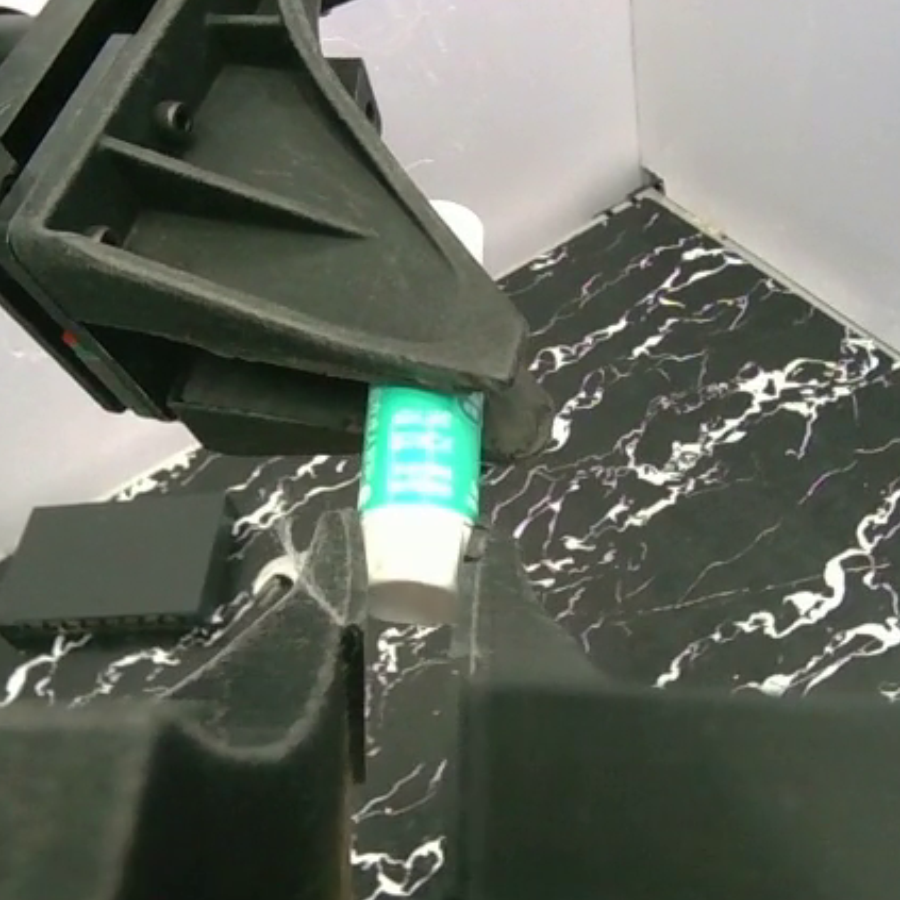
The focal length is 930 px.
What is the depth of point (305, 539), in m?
0.670
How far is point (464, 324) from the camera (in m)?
0.147
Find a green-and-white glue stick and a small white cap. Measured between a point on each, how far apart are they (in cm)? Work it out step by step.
Green-and-white glue stick: pixel (424, 424), depth ≈ 14.6 cm
Small white cap: pixel (418, 535), depth ≈ 13.2 cm
Offset in the image plane ≈ 1.6 cm
Depth offset = 14.6 − 13.2 = 1.4 cm
Straight-line distance = √(offset in the image plane² + depth offset²) = √(1.6² + 1.4²) = 2.1 cm
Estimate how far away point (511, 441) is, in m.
0.165
